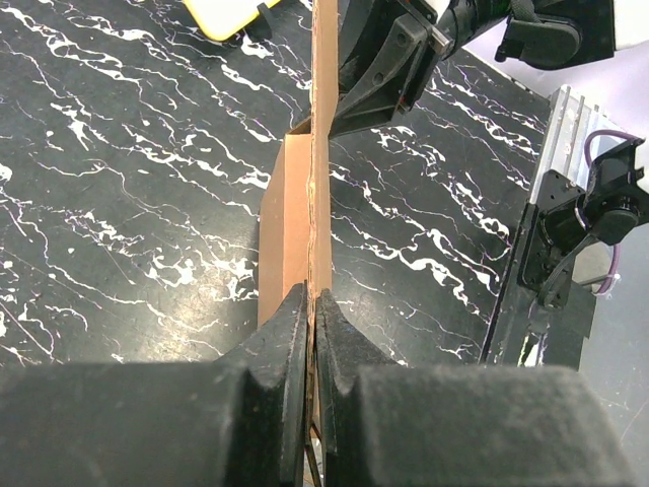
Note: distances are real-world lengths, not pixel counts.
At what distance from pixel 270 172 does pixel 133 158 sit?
141mm

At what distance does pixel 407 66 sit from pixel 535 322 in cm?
35.3

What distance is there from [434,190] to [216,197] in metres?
0.269

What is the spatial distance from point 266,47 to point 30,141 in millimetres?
290

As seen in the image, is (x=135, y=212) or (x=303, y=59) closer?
(x=135, y=212)

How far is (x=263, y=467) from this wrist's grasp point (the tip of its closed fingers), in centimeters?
9.5

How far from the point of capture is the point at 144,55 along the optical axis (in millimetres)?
450

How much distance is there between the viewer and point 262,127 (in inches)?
18.18

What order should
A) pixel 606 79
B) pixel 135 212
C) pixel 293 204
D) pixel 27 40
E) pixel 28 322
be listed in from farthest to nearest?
1. pixel 606 79
2. pixel 27 40
3. pixel 135 212
4. pixel 28 322
5. pixel 293 204

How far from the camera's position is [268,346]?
8.9 cm

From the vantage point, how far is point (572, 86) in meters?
0.654

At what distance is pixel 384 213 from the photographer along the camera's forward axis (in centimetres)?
46.9

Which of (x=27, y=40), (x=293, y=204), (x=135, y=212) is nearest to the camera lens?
(x=293, y=204)

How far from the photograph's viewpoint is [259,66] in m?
0.491

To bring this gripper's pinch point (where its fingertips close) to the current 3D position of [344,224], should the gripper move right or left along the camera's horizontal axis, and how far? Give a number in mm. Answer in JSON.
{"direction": "right", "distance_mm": 32}

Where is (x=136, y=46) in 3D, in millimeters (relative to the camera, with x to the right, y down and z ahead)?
(-207, -229, 451)

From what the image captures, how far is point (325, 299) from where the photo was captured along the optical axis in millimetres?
127

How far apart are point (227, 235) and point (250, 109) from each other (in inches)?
6.42

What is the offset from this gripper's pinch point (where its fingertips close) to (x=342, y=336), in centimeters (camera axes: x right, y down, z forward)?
(0.8, 0.3, -5.4)

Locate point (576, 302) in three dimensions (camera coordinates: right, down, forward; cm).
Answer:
(33.3, 7.3, 50.5)

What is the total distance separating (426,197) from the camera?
1.624 feet

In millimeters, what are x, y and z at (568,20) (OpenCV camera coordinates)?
(187, -167, 292)

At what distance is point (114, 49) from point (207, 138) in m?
0.149

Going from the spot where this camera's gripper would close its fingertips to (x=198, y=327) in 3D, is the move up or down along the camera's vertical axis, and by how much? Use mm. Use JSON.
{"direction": "down", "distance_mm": 56}

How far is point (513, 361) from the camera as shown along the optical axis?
0.451 metres

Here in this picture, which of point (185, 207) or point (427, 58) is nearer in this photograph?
point (427, 58)
